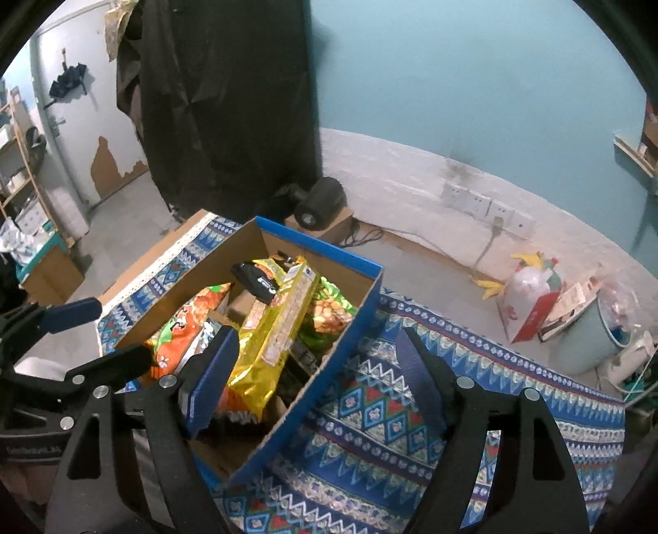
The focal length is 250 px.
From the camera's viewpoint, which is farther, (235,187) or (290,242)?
(235,187)

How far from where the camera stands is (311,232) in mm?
931

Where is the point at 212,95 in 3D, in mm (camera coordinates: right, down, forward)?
(-270, -435, 501)

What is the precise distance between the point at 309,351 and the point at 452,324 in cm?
22.1

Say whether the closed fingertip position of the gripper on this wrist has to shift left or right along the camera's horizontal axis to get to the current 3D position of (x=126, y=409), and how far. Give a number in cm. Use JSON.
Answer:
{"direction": "left", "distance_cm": 6.6}

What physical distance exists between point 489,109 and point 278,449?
876 mm

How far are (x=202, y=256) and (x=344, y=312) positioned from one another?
353 millimetres

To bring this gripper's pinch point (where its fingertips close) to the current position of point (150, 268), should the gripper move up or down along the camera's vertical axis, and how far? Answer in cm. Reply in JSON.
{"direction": "up", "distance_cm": 3.0}

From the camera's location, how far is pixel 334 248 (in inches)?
13.04

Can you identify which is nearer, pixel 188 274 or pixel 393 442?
pixel 393 442

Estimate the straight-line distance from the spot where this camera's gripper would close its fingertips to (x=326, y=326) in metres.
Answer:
0.182

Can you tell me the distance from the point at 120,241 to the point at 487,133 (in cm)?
187.0

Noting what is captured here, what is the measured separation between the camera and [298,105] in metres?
0.737

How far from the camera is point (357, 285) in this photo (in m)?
0.348

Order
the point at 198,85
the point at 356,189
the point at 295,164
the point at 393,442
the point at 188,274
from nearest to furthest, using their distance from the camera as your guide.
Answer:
the point at 393,442 → the point at 188,274 → the point at 198,85 → the point at 295,164 → the point at 356,189

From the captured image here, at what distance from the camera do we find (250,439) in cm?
24.6

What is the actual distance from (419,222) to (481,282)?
340mm

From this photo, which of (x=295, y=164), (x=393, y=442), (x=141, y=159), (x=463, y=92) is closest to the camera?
(x=393, y=442)

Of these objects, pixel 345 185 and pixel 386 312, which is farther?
pixel 345 185

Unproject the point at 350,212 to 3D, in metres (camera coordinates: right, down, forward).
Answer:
(0.130, -0.220, 1.024)

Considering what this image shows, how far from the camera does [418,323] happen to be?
349 mm

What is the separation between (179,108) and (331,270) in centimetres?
57.3

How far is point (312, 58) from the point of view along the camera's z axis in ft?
2.222

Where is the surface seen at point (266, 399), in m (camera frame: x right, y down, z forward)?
(-0.046, 0.119, 0.201)

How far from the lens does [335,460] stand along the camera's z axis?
0.229m

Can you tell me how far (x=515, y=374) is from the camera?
0.899 feet

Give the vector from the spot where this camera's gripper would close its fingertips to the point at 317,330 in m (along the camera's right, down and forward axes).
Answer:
(-0.002, 0.044, 0.178)
